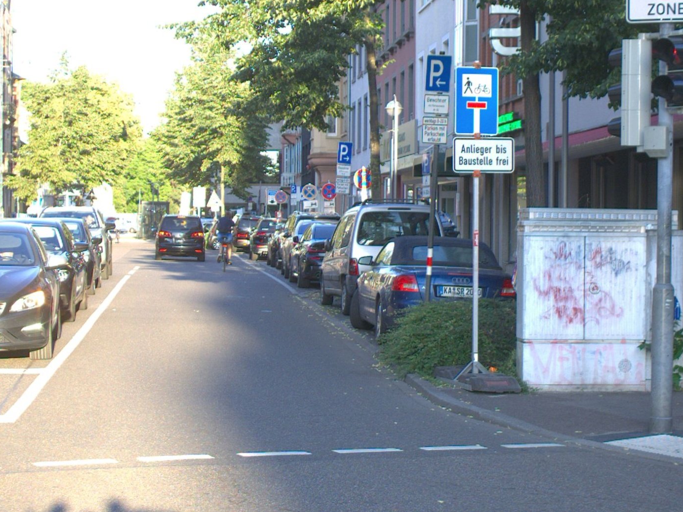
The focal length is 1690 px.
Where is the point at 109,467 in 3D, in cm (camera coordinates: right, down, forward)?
(-138, 125, 1003)

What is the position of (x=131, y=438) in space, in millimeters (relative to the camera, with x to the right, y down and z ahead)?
(-1433, 1233, 11489)

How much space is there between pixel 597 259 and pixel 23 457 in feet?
21.8

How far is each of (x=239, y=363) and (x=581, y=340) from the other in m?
3.81

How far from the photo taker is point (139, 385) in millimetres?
14892

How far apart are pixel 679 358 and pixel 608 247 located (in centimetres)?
117

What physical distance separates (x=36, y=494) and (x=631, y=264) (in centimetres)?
772

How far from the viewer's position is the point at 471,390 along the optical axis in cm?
1502

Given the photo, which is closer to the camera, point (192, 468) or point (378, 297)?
point (192, 468)

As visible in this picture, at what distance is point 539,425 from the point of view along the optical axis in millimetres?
13144

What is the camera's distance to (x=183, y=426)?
12.1m

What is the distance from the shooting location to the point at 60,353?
17.5 m

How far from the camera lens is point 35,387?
1450 centimetres

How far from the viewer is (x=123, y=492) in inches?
368

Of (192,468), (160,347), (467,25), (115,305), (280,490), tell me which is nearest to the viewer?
(280,490)

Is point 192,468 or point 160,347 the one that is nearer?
point 192,468

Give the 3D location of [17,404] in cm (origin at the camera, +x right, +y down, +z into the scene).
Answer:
(-256, 116, 1329)

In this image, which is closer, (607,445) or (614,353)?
(607,445)

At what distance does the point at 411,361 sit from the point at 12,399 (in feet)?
17.4

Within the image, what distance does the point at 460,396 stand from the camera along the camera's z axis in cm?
1474

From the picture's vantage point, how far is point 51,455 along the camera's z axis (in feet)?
34.9

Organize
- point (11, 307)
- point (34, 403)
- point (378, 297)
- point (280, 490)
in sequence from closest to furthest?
point (280, 490) → point (34, 403) → point (11, 307) → point (378, 297)

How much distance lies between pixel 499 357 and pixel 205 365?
3.02 m
